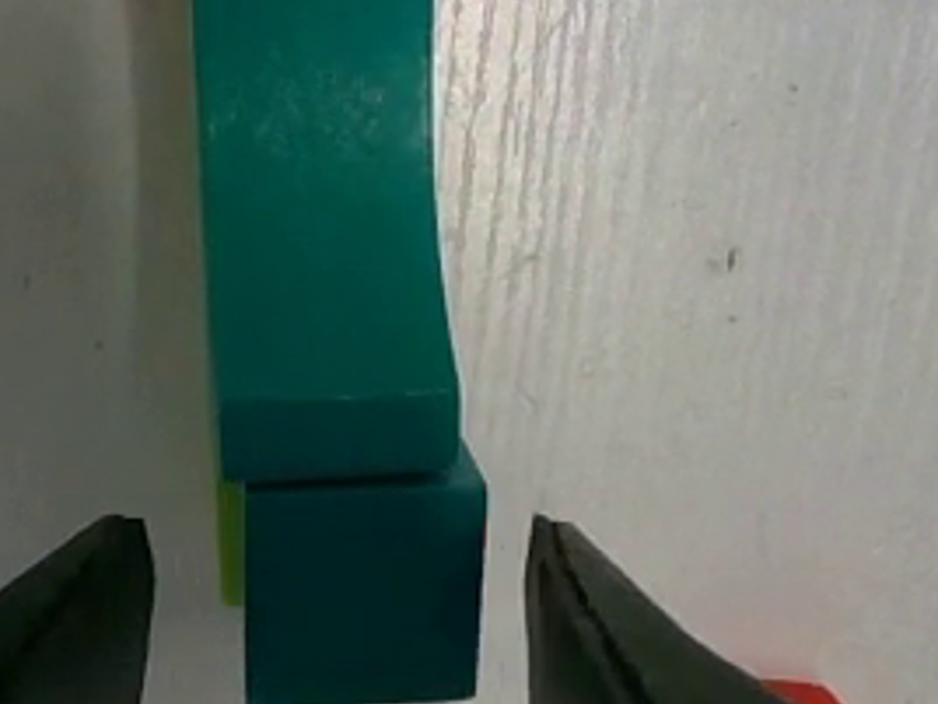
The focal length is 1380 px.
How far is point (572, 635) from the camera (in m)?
0.112
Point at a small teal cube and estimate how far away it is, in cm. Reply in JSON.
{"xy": [365, 576], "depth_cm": 14.0}
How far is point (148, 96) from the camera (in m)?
0.172
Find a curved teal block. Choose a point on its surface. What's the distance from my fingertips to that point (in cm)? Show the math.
Where the fingertips would meet: at (334, 555), depth ≈ 14.9 cm
Curved teal block: at (323, 68), depth ≈ 13.3 cm
Forward = object depth - fingertip depth = 13.3 - 14.9 = -1.6 cm
Right of the fingertips ≈ 0.0 cm
Down from the fingertips ≈ -4.9 cm
Total distance = √(forward² + right² + down²) = √((-1.6)² + 0.0² + (-4.9)²) = 5.2 cm
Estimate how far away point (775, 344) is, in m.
0.194
